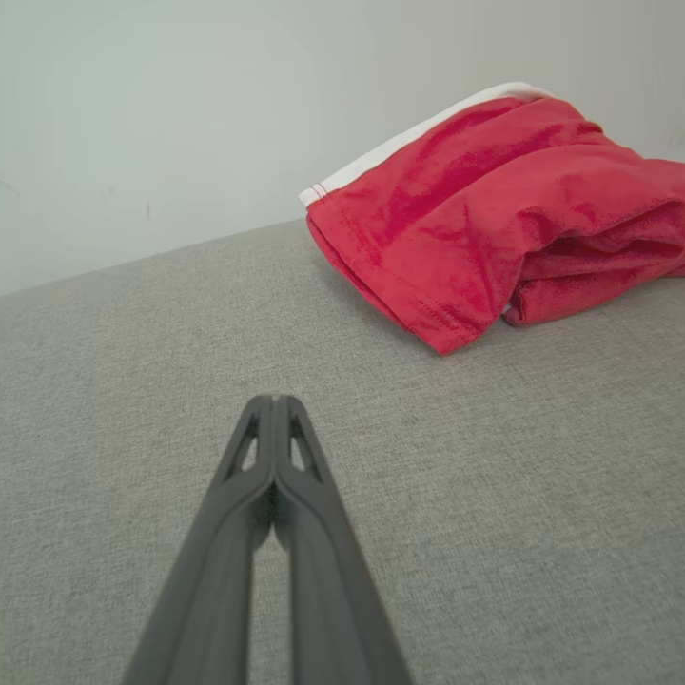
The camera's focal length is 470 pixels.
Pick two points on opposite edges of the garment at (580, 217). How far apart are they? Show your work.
True size ≈ 11.4 cm
Edges: (557, 98), (597, 305)
Size in the image = sqrt((597 - 557)^2 + (305 - 98)^2) = 211 px
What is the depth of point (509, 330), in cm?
23.4
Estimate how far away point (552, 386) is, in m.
0.203
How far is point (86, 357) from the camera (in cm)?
29.4
